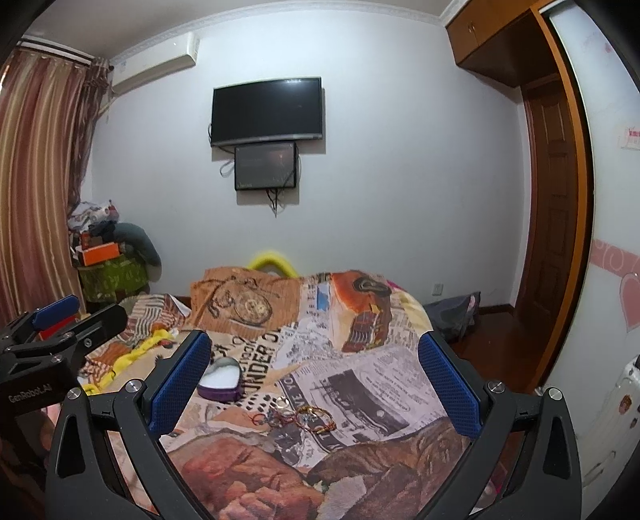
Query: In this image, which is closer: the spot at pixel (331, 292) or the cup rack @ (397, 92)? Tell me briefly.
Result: I'd need a view that shows the cup rack, and this one doesn't.
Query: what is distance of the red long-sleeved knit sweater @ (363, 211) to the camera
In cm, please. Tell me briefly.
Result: I can't find the red long-sleeved knit sweater in this picture.
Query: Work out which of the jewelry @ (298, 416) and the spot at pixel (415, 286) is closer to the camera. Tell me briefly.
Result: The jewelry @ (298, 416) is nearer the lens.
